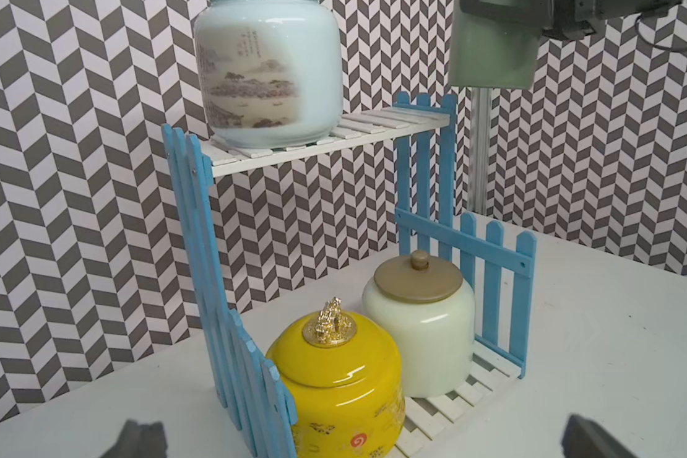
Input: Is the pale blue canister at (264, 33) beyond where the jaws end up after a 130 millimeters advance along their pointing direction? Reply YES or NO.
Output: YES
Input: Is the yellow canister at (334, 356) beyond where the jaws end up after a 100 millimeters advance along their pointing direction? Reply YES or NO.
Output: YES
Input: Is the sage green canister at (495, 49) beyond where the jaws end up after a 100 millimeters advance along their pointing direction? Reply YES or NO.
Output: YES
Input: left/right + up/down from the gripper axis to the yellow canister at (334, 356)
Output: 8 millimeters left / 191 millimeters down
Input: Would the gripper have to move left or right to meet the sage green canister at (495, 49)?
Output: Right
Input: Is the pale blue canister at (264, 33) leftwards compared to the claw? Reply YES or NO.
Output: YES
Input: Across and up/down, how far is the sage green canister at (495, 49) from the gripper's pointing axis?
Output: 131 millimeters right / 33 millimeters up
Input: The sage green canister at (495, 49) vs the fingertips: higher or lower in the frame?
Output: Higher
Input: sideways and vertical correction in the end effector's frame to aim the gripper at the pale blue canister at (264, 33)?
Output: 58 millimeters left / 50 millimeters up
